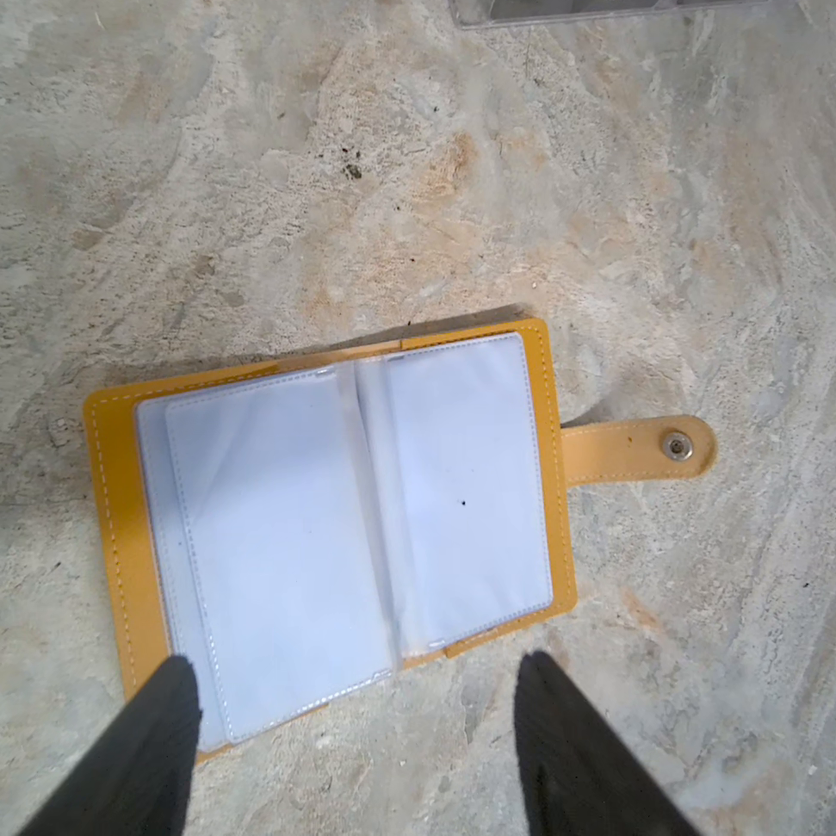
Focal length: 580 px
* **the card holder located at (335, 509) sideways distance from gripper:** Left: 8 mm.
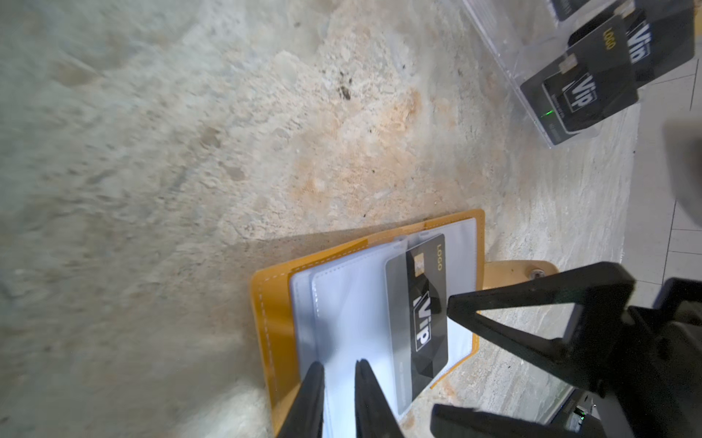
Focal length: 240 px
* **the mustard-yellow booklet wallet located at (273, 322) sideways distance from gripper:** Left: 26 mm.
